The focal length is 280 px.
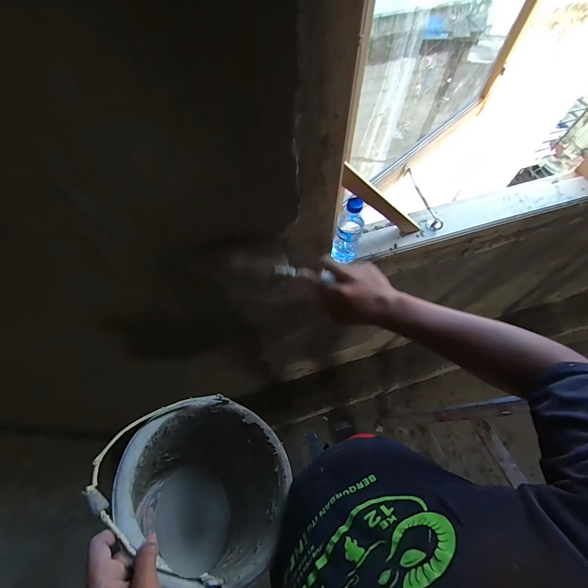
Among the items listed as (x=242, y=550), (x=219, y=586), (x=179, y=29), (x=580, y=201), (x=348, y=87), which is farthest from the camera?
(x=580, y=201)

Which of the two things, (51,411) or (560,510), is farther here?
(51,411)

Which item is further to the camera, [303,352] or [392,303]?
[303,352]

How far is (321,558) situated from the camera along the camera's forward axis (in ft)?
1.007

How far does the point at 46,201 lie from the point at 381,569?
1.619ft

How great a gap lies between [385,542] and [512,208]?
2.583ft

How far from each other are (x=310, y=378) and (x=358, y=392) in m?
0.252

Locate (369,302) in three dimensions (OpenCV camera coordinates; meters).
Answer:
(0.118, 0.014, 0.435)

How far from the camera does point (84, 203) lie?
0.321 metres

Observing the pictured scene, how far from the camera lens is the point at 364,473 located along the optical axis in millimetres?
399

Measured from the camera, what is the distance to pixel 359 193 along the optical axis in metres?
0.522

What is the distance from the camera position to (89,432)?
3.395 ft

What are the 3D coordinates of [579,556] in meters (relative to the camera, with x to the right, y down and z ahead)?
(0.185, 0.170, 0.181)

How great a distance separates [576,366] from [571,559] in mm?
231

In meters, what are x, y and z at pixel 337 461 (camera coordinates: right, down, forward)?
(0.071, 0.272, 0.455)

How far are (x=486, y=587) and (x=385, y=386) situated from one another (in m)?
1.291

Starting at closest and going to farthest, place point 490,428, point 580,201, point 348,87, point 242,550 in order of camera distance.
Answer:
point 348,87
point 242,550
point 580,201
point 490,428

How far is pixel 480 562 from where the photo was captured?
8.11 inches

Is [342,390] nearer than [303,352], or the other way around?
[303,352]

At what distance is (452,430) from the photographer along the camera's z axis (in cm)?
136.3

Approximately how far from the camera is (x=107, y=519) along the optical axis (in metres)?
0.361

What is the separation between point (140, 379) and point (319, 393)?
0.893 metres

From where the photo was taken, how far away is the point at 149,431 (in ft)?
1.535
